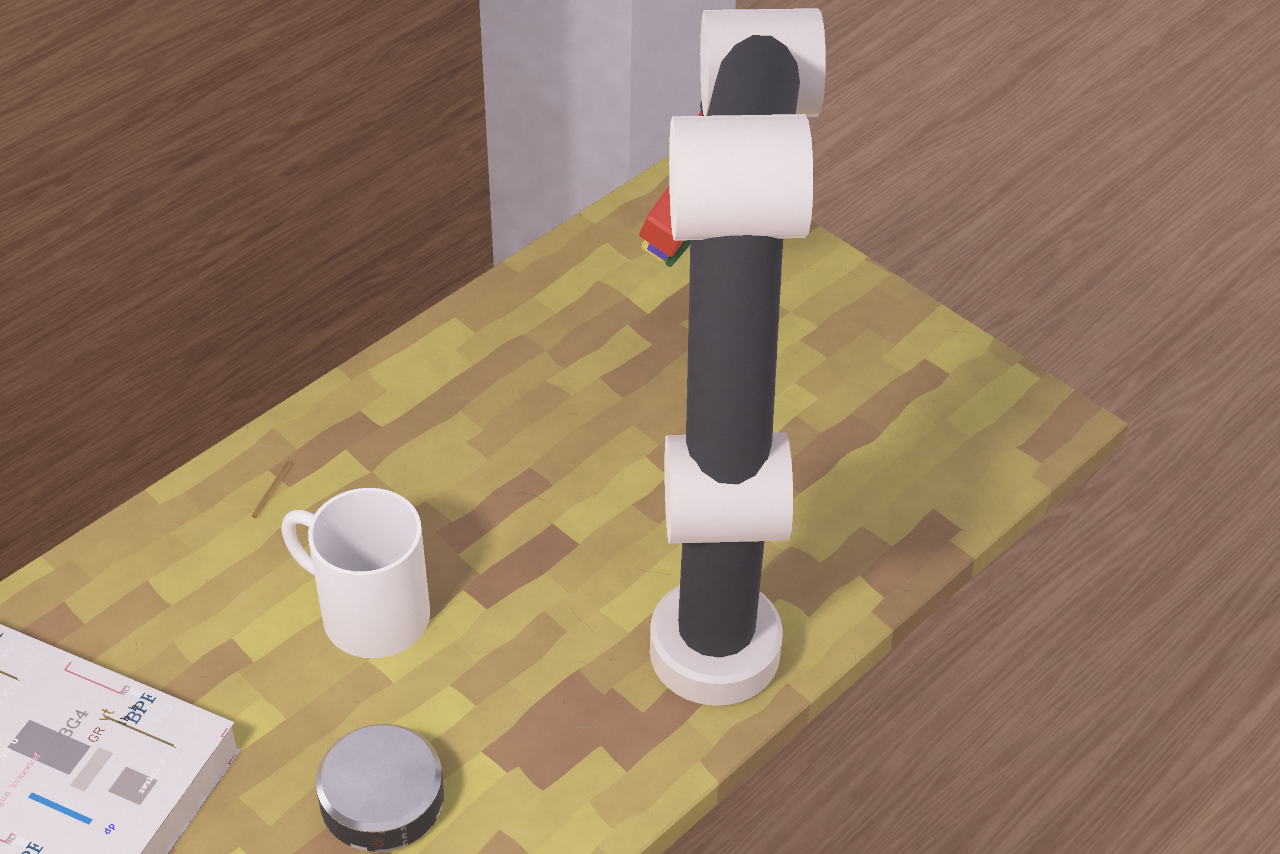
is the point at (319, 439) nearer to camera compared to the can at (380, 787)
No
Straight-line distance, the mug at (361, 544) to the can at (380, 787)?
0.21 m
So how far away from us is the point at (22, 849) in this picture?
1.26 m
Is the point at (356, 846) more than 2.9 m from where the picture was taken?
No
